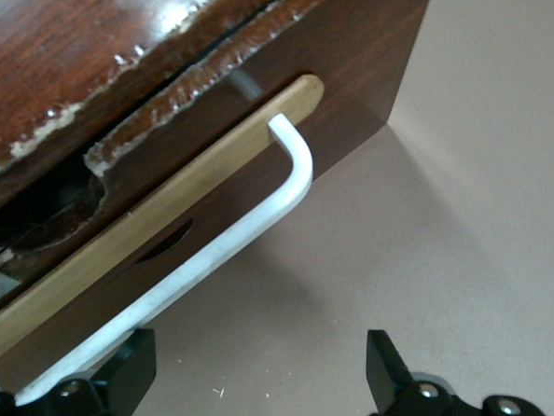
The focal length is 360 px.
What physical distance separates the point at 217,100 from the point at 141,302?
0.261 feet

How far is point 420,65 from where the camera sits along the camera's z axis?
302mm

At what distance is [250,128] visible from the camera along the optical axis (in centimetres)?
13.7

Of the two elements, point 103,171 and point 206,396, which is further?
point 206,396

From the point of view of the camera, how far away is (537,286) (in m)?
0.25

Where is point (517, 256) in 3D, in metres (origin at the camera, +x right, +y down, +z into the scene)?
(0.176, 0.036, 0.259)

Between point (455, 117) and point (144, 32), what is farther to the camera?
point (455, 117)

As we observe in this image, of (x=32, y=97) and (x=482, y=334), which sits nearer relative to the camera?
(x=32, y=97)

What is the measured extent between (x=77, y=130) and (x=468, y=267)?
26.4 centimetres

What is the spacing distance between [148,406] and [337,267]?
18.0cm

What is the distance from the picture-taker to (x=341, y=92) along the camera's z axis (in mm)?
180

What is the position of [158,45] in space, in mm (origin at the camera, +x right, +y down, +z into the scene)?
(-30, -42, 93)

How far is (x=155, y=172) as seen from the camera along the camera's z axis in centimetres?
12.5

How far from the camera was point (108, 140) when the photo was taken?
0.10 meters

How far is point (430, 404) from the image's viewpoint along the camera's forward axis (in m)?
0.10

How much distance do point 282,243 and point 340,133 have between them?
0.331 ft

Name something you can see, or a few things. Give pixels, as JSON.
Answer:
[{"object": "drawer", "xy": [169, 230]}]

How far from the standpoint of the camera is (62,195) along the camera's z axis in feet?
0.37
